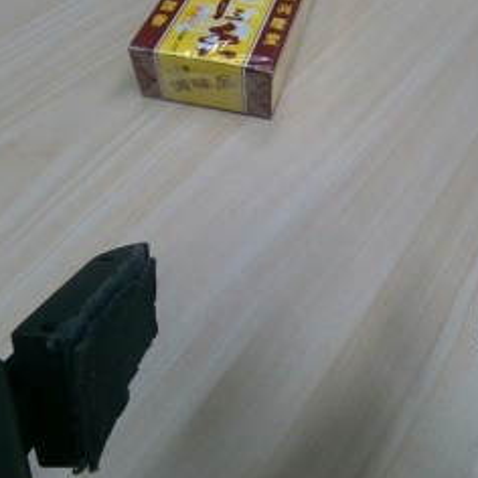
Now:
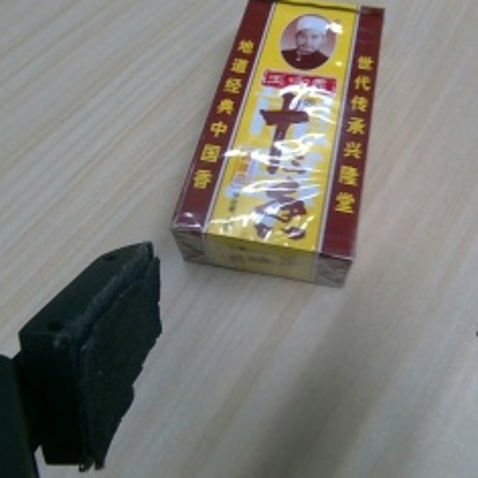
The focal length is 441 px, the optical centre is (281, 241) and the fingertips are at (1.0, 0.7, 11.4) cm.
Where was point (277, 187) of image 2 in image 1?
[219, 25]
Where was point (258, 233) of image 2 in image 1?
[199, 54]
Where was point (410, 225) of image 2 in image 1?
[335, 83]
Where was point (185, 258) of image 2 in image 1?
[142, 91]
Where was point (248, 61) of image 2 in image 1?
out of view
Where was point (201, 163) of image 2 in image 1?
[160, 10]
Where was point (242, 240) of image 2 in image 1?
[185, 57]
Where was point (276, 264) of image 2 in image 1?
[213, 88]
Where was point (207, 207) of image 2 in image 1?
[160, 36]
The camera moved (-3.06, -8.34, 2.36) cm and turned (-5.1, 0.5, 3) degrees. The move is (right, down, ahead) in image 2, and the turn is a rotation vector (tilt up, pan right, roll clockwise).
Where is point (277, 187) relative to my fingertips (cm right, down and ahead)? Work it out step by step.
Match in image 1: (219, 25)
Lens distortion: small
Corrected for the turn = (219, 25) rotated by (5.1, -0.5, -3) degrees = (199, -22)
Disparity in y = -22 − 187 = -209 px
Pixels from centre = -22 − 241 = -263 px
Depth = (focal length × move down − pixels from centre × move ahead) ÷ disparity = (441 × (-8.34) − (-263) × 2.36) ÷ (-209) = (-3677.94 − (-620.68)) ÷ (-209) = -3057.26 ÷ (-209) = 14.6 cm
Right of the camera = (x − centre x) × depth ÷ focal length = (277 − 281) × 14.6 ÷ 441 = -0.1 cm
Down from the camera = (y − centre y) × depth ÷ focal length = (187 − 241) × 14.6 ÷ 441 = -1.8 cm
From the fingertips = (right, down, depth) − fingertips = (-0.1, -1.8, 14.6) − (1.0, 0.7, 11.4) = (-1.1, -2.5, 3.2) cm
Would the fingertips close on that exact spot? no
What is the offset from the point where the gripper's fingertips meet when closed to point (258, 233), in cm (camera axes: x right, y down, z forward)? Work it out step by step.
Match in image 1: (199, 54)
Lens distortion: small
Corrected for the turn = (199, 54) rotated by (5.1, -0.5, -3) degrees = (180, 10)
Disparity in y = 10 − 233 = -223 px
Pixels from centre = 10 − 241 = -231 px
Depth = (focal length × move down − pixels from centre × move ahead) ÷ disparity = (441 × (-8.34) − (-231) × 2.36) ÷ (-223) = (-3677.94 − (-545.16)) ÷ (-223) = -3132.78 ÷ (-223) = 14.0 cm
Right of the camera = (x − centre x) × depth ÷ focal length = (258 − 281) × 14.0 ÷ 441 = -0.7 cm
Down from the camera = (y − centre y) × depth ÷ focal length = (233 − 241) × 14.0 ÷ 441 = -0.3 cm
From the fingertips = (right, down, depth) − fingertips = (-0.7, -0.3, 14.0) − (1.0, 0.7, 11.4) = (-1.7, -1.0, 2.6) cm
Would the fingertips close on that exact spot? no
